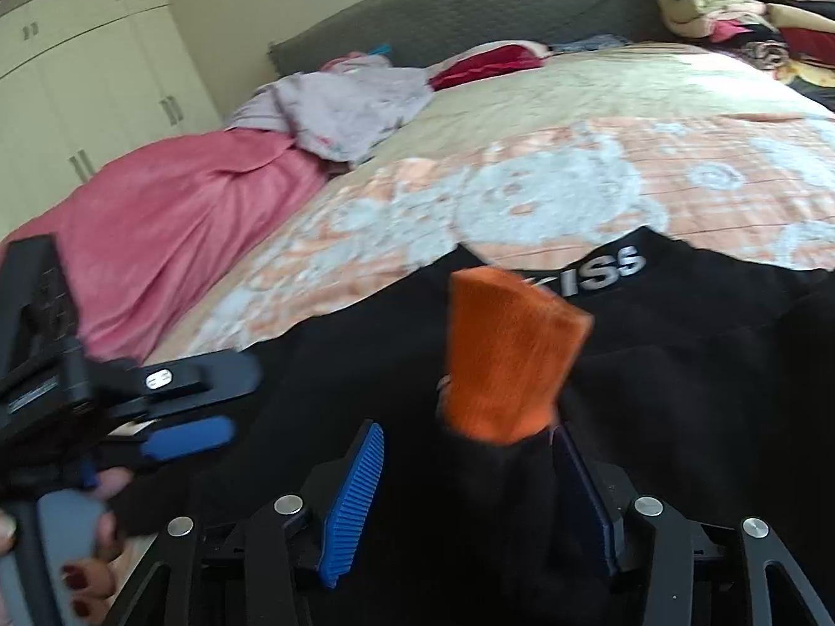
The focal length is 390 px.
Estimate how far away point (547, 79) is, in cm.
86.9
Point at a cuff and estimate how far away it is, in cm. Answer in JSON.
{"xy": [509, 356], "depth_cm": 13.7}
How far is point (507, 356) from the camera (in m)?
0.137
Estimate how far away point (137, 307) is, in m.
0.405
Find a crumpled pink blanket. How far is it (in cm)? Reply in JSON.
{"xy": [176, 237], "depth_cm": 44.3}
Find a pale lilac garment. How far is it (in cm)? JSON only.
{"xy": [346, 105], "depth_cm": 80.6}
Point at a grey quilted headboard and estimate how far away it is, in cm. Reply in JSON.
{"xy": [471, 10], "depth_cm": 135.9}
